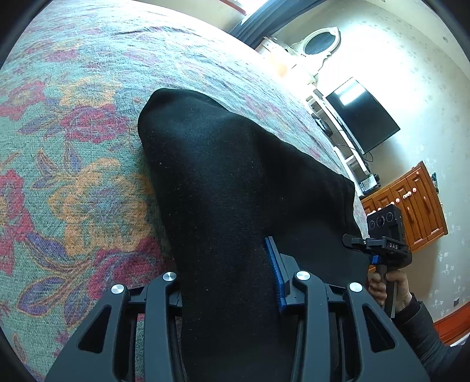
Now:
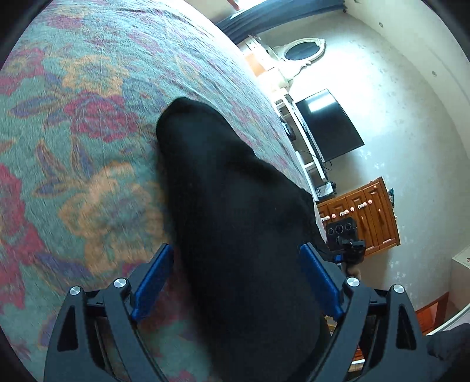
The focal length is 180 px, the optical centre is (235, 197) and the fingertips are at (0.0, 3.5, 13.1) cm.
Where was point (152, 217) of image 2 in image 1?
[133, 207]
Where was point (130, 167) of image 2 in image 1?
[117, 162]
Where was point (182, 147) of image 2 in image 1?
[164, 134]
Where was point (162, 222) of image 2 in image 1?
[146, 212]
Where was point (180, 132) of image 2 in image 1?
[162, 120]
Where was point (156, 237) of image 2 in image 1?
[136, 227]
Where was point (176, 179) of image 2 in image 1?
[157, 165]
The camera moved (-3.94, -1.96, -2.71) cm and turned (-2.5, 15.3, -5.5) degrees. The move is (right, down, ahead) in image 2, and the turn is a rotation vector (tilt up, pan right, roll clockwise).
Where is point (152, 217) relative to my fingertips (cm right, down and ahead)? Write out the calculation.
In image 1: (133, 207)
Lens distortion: significant, but it mostly cancels in the depth
Corrected for the turn = (133, 207) rotated by (2.5, -15.3, 5.5) degrees = (56, 186)
Shift in x = 56 - 152 = -96 px
Pixels from centre = 56 - 235 = -179 px
Depth = (focal length * move right - pixels from centre * move ahead) / shift = (180 * (-3.94) - (-179) * (-2.71)) / (-96) = (-709.2 - 485.09) / (-96) = -1194.29 / (-96) = 12.4 cm
Right of the camera: about -6.3 cm
Down from the camera: about 1.5 cm
From the fingertips = (right, down, depth) - fingertips = (-6.3, 1.5, 12.4) - (0.0, 3.5, 13.1) = (-6.3, -2.0, -0.7) cm
Is that point where the fingertips would close? no
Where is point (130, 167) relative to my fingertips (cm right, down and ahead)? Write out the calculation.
In image 1: (117, 162)
Lens distortion: too large to triangulate
Estimated depth: about 11.2 cm
Right of the camera: about -7.5 cm
Down from the camera: about -2.2 cm
From the fingertips = (right, down, depth) - fingertips = (-7.5, -2.2, 11.2) - (0.0, 3.5, 13.1) = (-7.5, -5.7, -1.9) cm
Is that point where the fingertips would close? no
